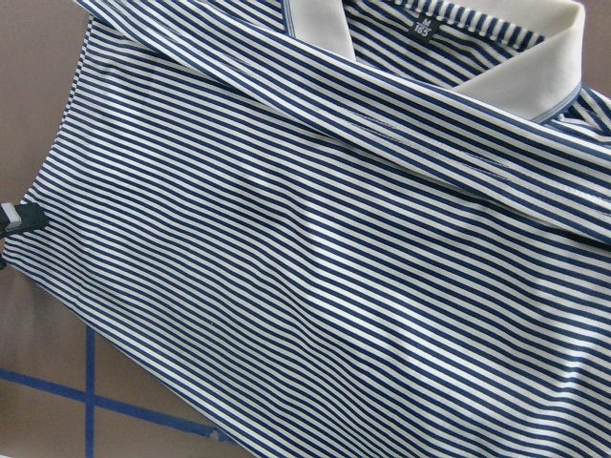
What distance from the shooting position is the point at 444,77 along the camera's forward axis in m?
0.267

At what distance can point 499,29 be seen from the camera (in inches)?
9.87

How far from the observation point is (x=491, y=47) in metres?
0.255

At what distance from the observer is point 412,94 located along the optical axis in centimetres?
25.6

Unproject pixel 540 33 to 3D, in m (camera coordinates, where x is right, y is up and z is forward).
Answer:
(0.129, 0.107, 0.243)

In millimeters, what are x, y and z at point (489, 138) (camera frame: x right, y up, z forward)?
(101, 49, 244)

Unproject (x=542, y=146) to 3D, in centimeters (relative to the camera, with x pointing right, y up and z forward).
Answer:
(12.6, 4.3, 23.5)

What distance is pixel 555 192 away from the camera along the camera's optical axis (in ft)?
0.780

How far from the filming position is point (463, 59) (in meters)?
0.262

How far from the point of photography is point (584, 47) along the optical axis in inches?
9.94

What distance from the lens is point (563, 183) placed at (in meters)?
0.236

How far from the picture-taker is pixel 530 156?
0.239 metres

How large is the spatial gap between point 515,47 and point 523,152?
62 mm
